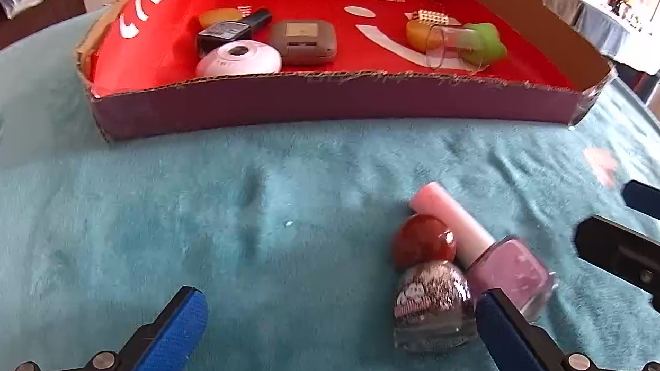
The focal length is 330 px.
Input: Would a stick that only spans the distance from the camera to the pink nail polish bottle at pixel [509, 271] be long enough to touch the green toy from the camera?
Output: No.
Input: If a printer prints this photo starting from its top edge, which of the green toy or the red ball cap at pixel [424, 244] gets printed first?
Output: The green toy.
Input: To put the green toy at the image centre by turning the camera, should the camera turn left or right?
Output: Right.
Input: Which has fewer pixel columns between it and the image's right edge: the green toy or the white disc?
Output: The green toy.
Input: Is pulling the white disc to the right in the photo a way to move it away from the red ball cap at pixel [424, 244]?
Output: No.
